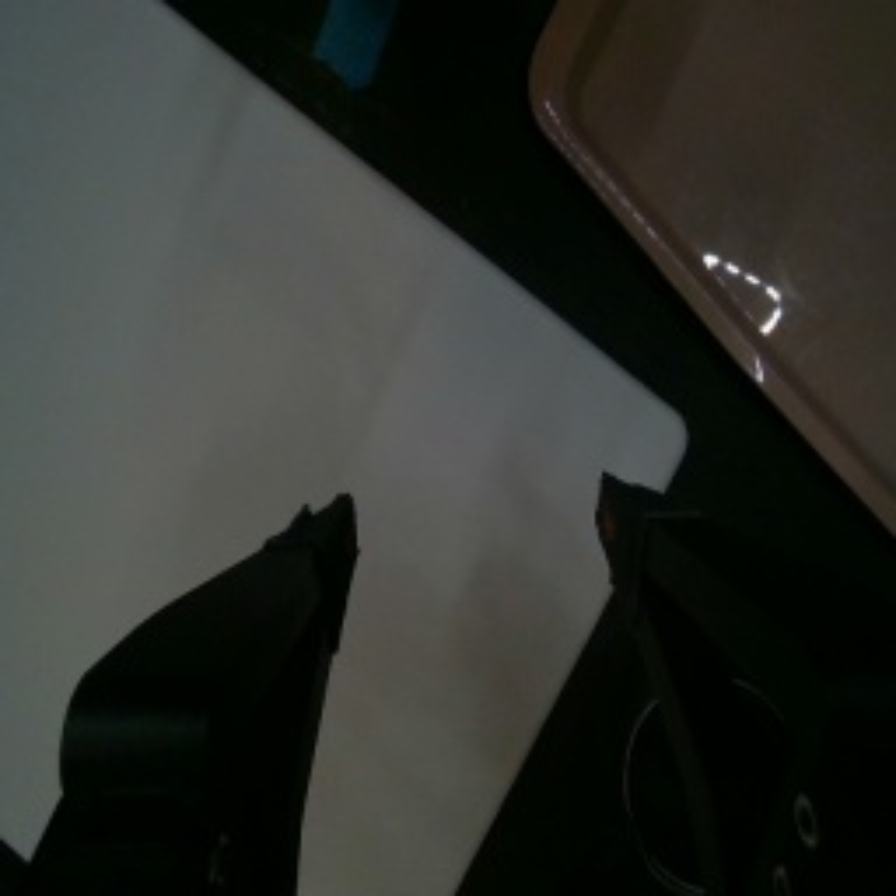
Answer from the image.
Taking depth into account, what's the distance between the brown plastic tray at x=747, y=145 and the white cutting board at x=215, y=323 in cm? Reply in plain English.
Close to 19.7 cm.

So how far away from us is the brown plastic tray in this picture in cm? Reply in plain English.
Maybe 18.5 cm.

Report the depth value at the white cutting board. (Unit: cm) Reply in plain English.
It's 21.1 cm away.

